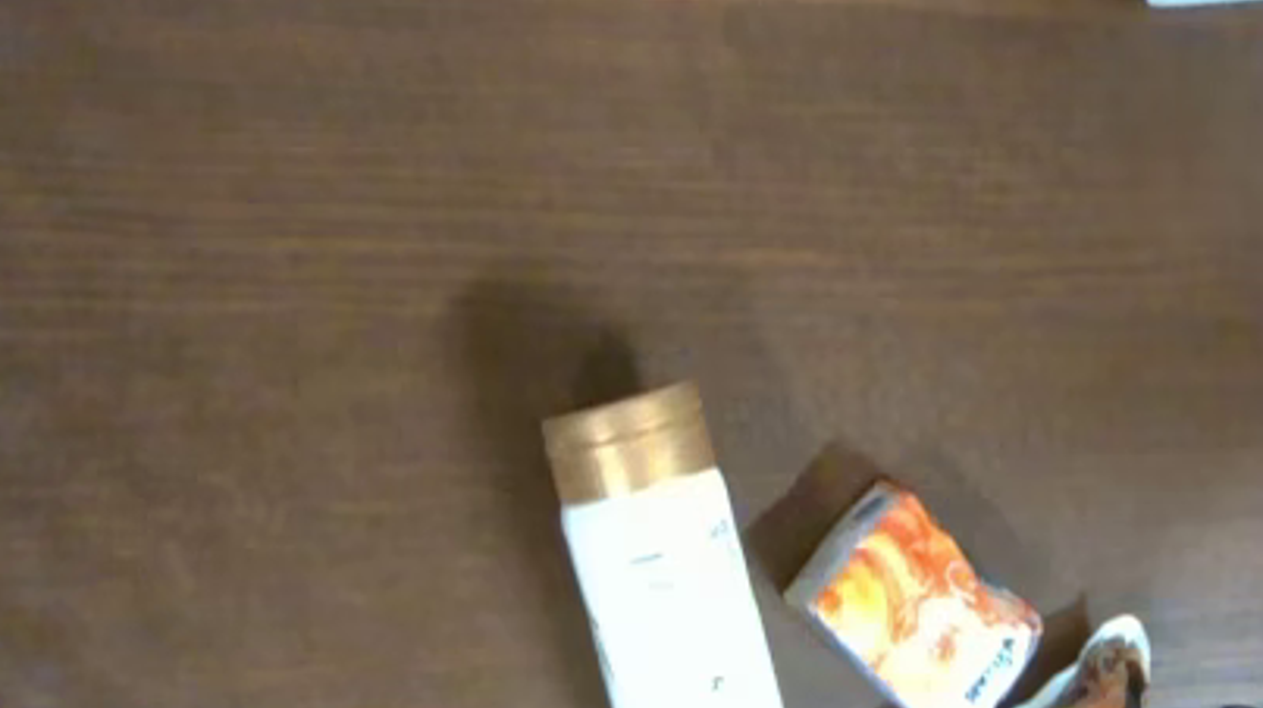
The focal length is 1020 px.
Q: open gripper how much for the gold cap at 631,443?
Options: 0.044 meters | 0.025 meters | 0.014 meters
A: 0.025 meters
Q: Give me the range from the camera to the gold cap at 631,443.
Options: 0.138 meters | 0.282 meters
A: 0.282 meters
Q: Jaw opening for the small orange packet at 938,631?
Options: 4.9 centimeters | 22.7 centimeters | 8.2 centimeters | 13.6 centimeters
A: 4.9 centimeters
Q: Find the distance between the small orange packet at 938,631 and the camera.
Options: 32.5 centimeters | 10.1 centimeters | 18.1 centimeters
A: 32.5 centimeters
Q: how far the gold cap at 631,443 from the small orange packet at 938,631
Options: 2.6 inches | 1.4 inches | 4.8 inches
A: 4.8 inches
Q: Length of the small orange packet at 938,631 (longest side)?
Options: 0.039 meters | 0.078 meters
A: 0.078 meters
